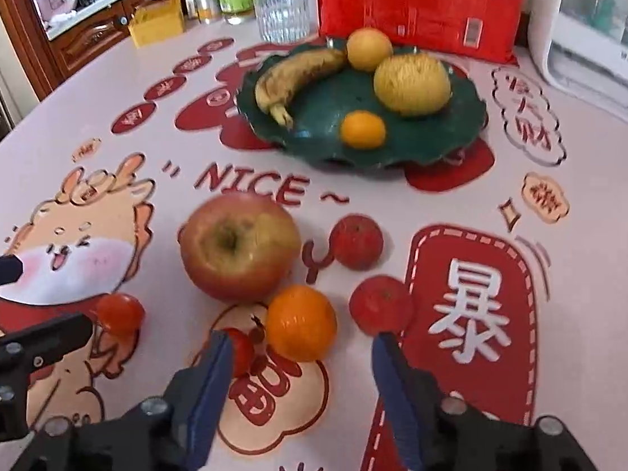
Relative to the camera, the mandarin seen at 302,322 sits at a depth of 15.8 cm.
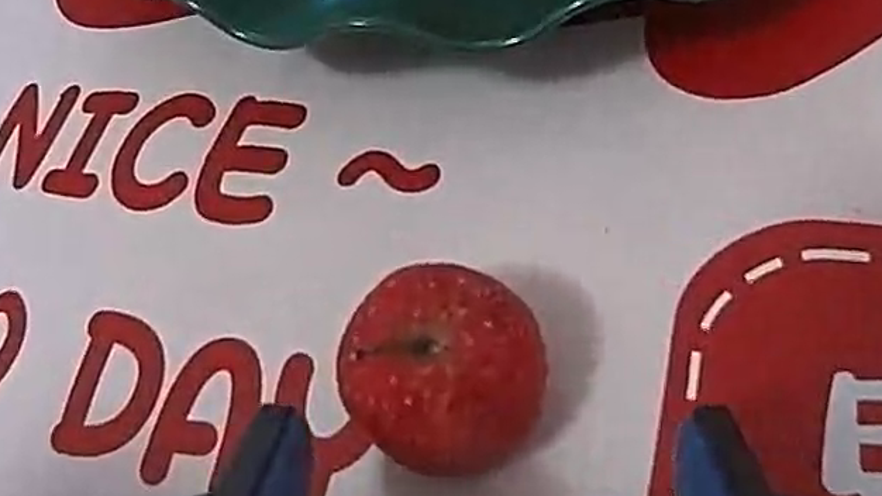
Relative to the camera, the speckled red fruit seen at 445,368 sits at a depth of 12.0 cm.
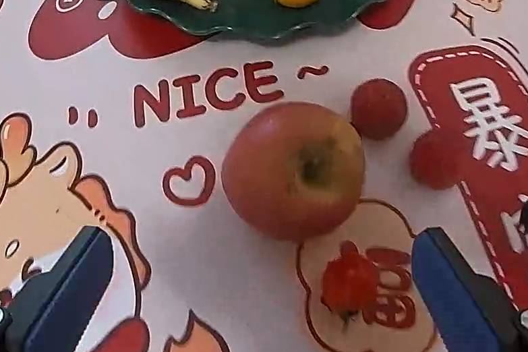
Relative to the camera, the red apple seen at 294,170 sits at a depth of 16.4 cm.
